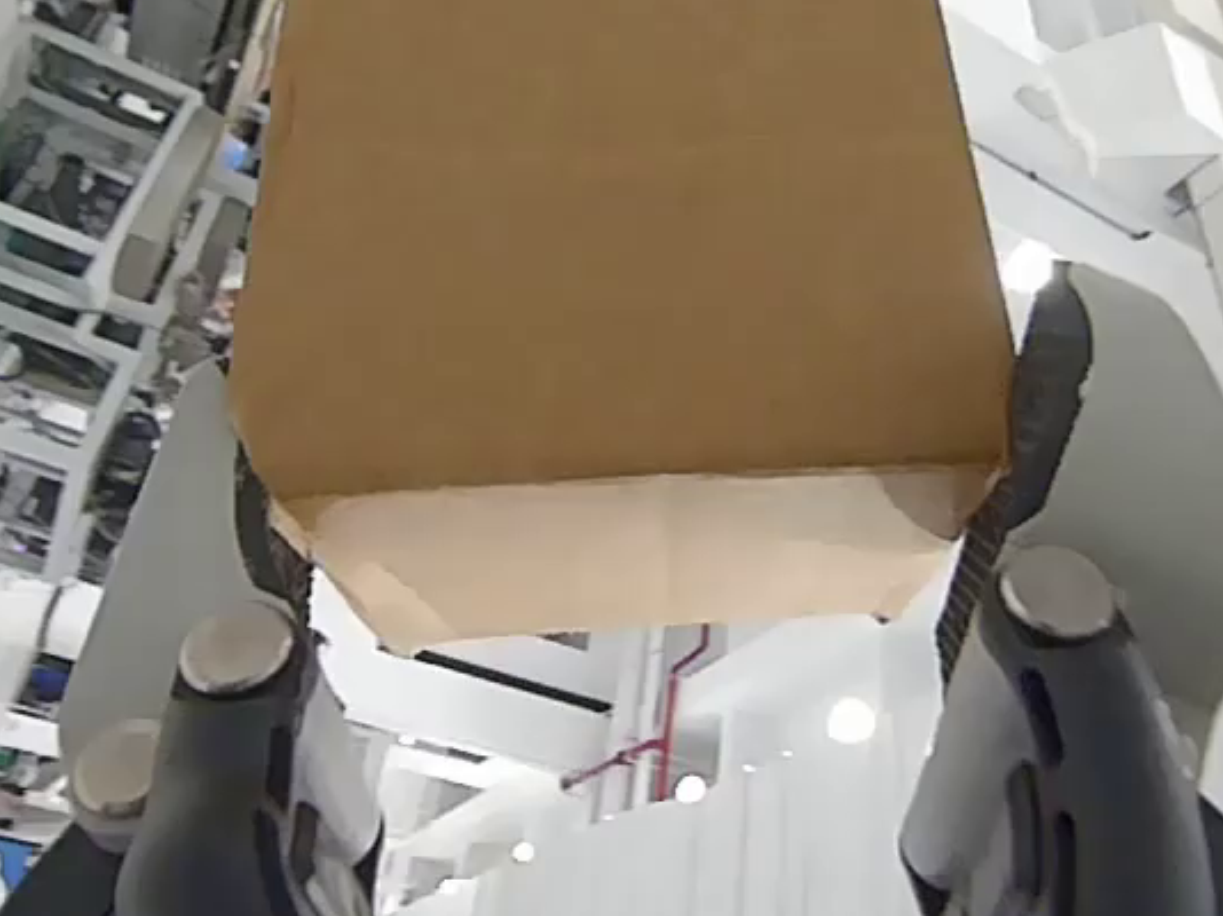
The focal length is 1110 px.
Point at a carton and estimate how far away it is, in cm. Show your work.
Position in the image: (612, 198)
Endpoints: (245, 282), (994, 260)
Size in the image = sqrt((994 - 245)^2 + (282 - 260)^2) = 749 px
Physical size: about 7.7 cm
Depth = focal length * physical size / size in the image = 1110 * 7.7 / 749 = 11.4 cm
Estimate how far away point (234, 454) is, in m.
0.106
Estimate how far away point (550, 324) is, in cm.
11.0
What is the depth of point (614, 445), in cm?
10.6
